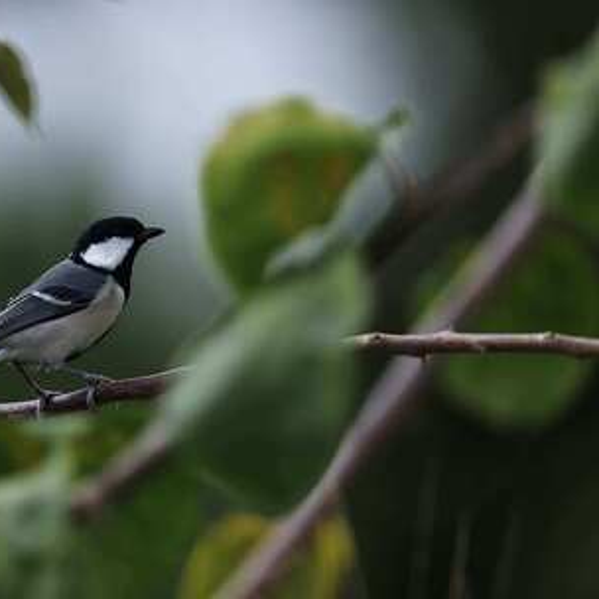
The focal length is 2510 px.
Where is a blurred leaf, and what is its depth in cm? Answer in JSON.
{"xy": [272, 389], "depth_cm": 77.8}
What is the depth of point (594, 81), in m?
0.77
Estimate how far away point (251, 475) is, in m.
0.79
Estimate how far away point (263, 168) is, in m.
0.79
